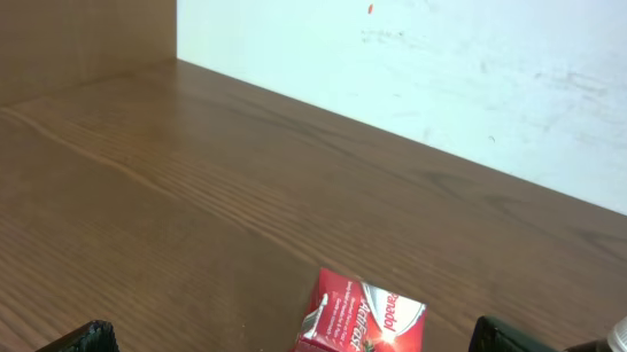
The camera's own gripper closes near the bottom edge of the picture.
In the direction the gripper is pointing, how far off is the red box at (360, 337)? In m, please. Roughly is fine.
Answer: That'd be 0.11m.
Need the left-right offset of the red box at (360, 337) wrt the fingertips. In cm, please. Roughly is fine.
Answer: Roughly 5cm to the right.
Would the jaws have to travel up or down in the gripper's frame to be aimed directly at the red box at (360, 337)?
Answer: Move the gripper down.
